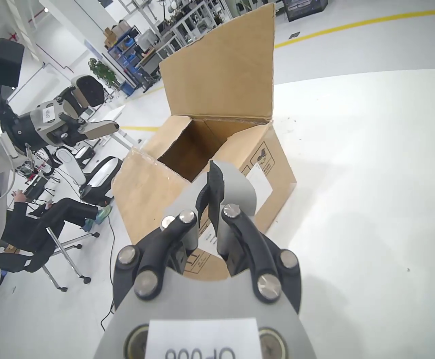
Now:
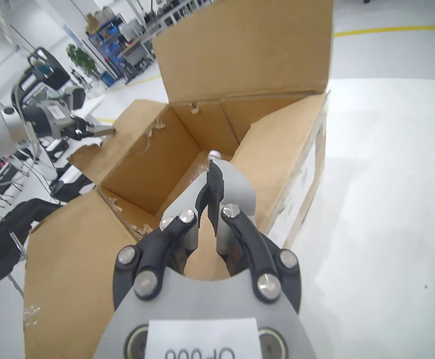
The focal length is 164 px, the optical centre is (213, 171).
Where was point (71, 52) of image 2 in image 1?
[92, 66]
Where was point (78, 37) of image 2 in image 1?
[98, 51]
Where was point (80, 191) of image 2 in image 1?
[106, 194]
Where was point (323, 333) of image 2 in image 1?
[308, 310]
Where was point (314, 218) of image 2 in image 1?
[304, 209]
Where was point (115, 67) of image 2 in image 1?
[133, 76]
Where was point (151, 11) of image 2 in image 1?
[164, 20]
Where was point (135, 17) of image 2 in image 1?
[149, 28]
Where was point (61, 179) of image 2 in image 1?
[89, 183]
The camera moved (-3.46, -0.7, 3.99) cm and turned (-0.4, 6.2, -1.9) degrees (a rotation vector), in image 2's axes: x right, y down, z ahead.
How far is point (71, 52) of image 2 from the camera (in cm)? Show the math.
In image 1: (92, 66)
Lens distortion: too large to triangulate
Depth by eye ~ 474.8 cm
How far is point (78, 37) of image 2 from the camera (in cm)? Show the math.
In image 1: (98, 51)
Lens distortion: too large to triangulate
Depth by eye ~ 418.4 cm
